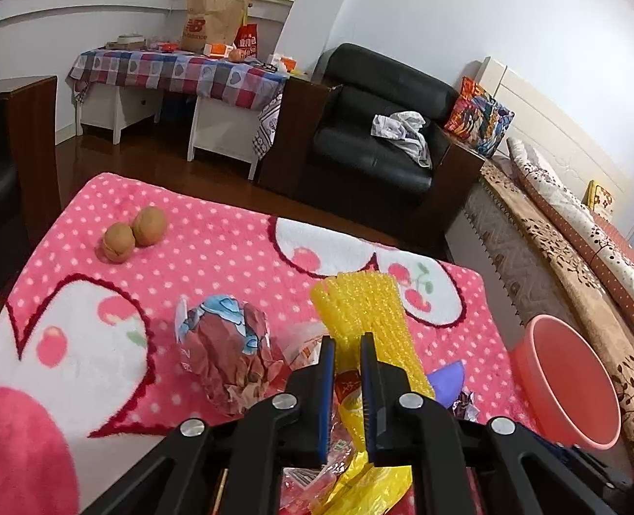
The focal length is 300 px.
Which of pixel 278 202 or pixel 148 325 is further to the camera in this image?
pixel 278 202

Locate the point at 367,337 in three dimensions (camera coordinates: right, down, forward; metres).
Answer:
(0.020, 0.033, 0.118)

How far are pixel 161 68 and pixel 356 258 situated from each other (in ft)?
4.560

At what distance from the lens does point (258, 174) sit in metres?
1.392

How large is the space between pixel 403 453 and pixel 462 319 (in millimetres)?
299

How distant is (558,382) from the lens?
1.119 ft

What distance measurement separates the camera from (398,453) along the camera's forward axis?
0.062 meters

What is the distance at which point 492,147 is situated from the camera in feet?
4.789

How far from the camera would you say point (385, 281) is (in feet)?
0.488

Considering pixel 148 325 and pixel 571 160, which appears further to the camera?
pixel 571 160

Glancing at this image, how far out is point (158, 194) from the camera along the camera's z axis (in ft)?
0.967

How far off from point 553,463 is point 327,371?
7.5 centimetres

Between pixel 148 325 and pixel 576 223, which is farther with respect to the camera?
pixel 576 223

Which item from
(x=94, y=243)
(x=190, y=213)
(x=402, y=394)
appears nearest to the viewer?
(x=402, y=394)

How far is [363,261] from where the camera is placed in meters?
0.338

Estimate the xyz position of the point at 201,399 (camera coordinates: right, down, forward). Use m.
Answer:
(-0.079, 0.094, 0.175)

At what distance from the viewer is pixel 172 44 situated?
1.246 m

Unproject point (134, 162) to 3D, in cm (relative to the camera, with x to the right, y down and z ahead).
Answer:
(-93.0, -48.1, 126.0)

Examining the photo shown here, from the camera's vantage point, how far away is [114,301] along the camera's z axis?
0.201 meters

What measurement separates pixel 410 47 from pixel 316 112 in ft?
3.137

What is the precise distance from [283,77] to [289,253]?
1.073 metres

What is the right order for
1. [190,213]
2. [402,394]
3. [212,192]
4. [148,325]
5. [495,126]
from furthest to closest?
[495,126]
[212,192]
[190,213]
[148,325]
[402,394]

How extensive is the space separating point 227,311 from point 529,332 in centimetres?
33.4
